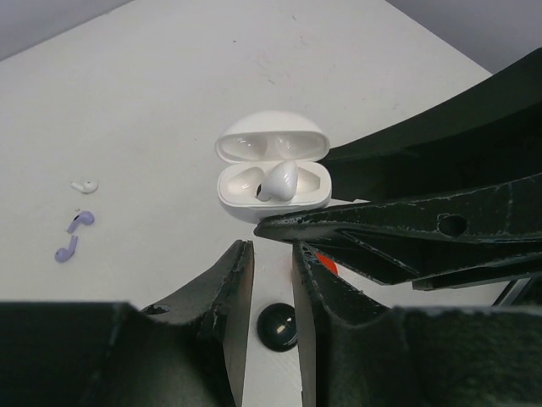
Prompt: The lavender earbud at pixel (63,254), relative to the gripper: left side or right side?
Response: Looks like left.

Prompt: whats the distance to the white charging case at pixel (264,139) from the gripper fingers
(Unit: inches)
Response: About 1.9 inches straight-line.

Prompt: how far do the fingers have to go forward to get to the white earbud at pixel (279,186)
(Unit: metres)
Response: I'd say 0.006 metres.

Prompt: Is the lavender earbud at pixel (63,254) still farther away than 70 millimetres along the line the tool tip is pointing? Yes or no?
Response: yes

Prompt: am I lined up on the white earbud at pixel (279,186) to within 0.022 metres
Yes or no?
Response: no

